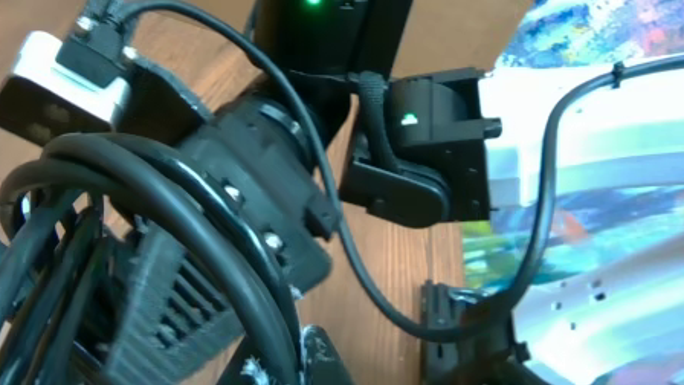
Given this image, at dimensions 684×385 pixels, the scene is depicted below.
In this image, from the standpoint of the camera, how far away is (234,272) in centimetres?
8.1

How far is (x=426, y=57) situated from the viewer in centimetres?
83.0

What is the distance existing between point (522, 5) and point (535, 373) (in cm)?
58.0

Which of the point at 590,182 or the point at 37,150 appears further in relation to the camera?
the point at 37,150

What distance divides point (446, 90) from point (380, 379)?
13.77 inches

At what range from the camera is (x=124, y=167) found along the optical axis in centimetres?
8.4

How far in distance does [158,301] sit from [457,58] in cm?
77.4

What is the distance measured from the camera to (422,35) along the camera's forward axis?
804mm

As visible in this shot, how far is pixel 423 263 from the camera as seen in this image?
0.64 m

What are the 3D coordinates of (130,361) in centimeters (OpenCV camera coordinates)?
(-5.4, 4.3, 12.4)

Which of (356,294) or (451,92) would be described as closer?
(451,92)

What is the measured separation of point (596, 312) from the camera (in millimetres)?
349

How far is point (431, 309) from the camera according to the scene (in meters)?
0.57

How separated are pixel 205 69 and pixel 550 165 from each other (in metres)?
0.64

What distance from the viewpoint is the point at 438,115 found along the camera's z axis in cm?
24.6

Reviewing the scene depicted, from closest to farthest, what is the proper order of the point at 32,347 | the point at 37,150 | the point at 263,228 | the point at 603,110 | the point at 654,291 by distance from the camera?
the point at 32,347
the point at 263,228
the point at 603,110
the point at 654,291
the point at 37,150

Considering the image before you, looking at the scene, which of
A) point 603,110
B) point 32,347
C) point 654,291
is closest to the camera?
point 32,347

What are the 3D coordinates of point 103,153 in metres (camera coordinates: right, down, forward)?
(-0.044, -0.007, 0.087)

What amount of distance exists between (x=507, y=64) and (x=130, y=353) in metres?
0.83

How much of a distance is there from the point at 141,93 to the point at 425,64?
2.343 ft

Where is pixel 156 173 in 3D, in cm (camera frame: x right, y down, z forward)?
(-3.3, -0.3, 8.6)

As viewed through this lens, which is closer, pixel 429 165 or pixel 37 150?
pixel 429 165

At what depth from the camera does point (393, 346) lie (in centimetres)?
54.4
